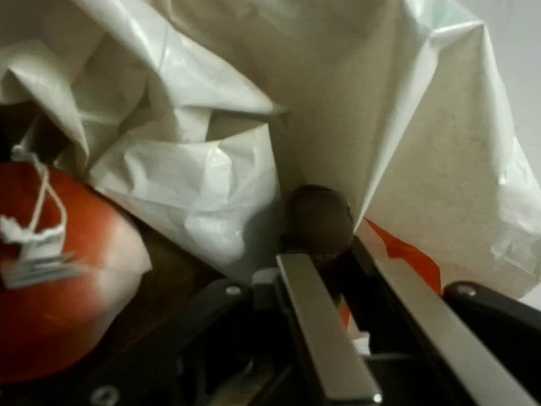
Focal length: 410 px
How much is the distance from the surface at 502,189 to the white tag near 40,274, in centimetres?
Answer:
I'd say 14.8 centimetres.
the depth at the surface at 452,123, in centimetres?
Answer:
Looks like 14.1 centimetres.
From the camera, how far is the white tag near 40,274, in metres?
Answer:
Around 0.111 metres.
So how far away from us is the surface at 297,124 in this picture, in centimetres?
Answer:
Somewhere near 14.4 centimetres.
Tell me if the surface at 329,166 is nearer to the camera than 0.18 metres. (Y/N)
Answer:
Y.
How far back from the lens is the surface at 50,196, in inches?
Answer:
Close to 4.5 inches.
